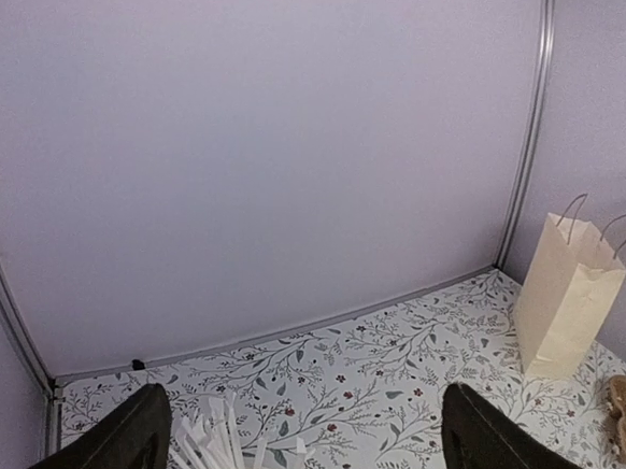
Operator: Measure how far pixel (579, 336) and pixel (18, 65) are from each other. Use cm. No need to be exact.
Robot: 100 cm
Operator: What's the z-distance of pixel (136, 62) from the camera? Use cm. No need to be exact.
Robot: 42 cm
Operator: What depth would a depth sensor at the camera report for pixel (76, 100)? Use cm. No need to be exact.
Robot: 41 cm
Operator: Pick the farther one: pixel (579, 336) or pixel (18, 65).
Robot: Pixel (579, 336)
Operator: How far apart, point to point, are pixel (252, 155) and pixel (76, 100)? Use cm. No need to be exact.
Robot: 28 cm
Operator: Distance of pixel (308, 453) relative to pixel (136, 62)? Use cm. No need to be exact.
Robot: 62 cm
